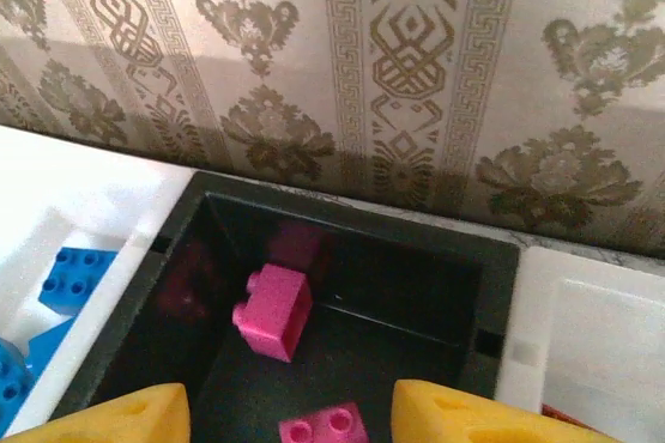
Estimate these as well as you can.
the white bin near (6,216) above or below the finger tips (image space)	above
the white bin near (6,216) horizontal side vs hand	left
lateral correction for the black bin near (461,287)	right
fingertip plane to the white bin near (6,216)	14.8 cm
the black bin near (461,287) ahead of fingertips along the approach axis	6.6 cm
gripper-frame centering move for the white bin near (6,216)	left: 14.1 cm, then down: 2.3 cm
